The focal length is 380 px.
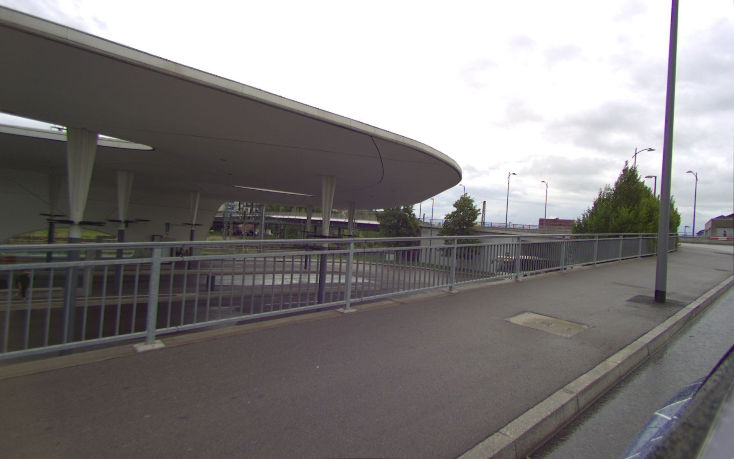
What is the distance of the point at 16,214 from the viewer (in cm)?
3350

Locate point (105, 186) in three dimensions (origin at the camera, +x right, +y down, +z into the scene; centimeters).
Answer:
(-2322, -337, 3433)

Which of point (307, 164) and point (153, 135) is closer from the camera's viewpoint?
point (153, 135)

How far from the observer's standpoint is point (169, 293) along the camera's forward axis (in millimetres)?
22011

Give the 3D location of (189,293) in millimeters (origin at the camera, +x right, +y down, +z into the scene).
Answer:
(-10220, 3861, 22435)

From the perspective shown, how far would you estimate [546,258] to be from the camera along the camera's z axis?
9549mm

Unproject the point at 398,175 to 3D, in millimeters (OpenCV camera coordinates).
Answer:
(1681, -2168, 17295)

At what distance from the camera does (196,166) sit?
62.1 feet

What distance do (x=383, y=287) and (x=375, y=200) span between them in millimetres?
7134

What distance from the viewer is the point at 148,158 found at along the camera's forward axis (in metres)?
18.9

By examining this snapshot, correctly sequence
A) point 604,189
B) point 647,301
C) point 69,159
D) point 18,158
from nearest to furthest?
point 647,301, point 69,159, point 604,189, point 18,158

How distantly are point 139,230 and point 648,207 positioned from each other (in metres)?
42.7

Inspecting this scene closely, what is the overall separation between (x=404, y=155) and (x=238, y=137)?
611 cm

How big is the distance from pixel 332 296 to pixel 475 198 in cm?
3616

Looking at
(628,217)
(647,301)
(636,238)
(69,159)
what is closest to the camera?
(647,301)

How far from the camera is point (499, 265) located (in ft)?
26.5

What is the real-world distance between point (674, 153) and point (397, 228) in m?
53.9

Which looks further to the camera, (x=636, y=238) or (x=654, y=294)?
(x=636, y=238)

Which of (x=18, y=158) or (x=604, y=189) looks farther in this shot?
(x=18, y=158)

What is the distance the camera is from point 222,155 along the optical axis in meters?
14.5

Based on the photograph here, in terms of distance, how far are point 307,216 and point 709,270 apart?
108 feet

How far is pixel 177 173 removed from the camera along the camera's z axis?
20953mm

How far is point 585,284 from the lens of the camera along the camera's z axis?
26.8 feet
